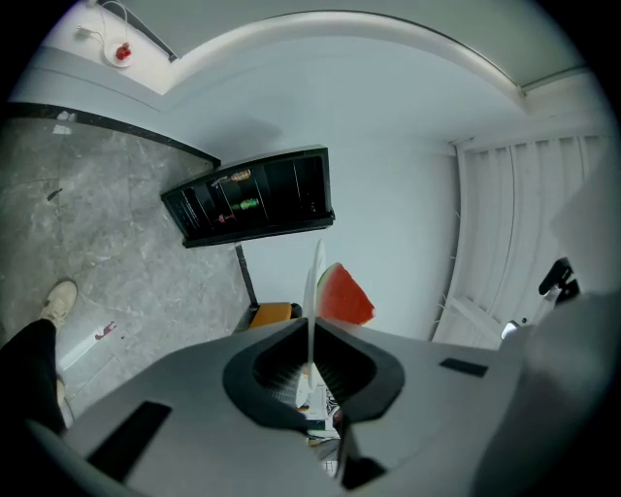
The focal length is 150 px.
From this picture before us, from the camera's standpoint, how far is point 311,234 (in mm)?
1449

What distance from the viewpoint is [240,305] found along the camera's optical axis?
1.52 meters

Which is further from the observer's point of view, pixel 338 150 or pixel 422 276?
pixel 422 276

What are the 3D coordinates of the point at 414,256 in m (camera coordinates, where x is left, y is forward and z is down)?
(-1.177, 1.421, 0.089)

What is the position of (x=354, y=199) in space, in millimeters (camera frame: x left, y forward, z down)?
(-425, 1286, -458)

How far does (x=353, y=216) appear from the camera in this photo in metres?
1.35

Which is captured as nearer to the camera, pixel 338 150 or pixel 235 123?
pixel 235 123

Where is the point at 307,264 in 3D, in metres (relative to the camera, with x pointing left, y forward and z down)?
(0.018, 1.567, 0.170)

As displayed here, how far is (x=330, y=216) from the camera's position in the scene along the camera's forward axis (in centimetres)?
82.4

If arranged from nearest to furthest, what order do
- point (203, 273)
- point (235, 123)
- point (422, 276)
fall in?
point (235, 123) → point (203, 273) → point (422, 276)

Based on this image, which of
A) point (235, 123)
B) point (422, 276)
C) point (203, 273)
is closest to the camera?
point (235, 123)

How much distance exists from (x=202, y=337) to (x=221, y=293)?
438 millimetres

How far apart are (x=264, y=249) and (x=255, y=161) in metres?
1.01

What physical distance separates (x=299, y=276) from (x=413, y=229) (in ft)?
4.35

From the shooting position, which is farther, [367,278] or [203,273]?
[367,278]

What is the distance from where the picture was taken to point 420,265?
1450mm

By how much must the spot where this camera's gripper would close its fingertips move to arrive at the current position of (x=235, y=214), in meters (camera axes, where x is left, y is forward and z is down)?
(0.517, 0.832, -0.295)

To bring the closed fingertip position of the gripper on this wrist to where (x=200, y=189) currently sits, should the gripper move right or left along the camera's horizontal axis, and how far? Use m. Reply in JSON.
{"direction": "left", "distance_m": 0.735}

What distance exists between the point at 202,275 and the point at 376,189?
67.02 inches

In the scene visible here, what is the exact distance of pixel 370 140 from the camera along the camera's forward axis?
1.06 metres

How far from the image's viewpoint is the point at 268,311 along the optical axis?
5.291 ft

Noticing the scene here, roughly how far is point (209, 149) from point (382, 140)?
1529mm

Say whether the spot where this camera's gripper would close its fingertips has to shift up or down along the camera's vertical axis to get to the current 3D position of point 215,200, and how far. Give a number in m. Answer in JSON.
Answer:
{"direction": "up", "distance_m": 0.387}

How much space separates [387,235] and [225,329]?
6.156ft

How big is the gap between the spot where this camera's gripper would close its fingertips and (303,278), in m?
1.54

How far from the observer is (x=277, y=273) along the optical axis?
1.62 m

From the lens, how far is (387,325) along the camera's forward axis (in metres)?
1.77
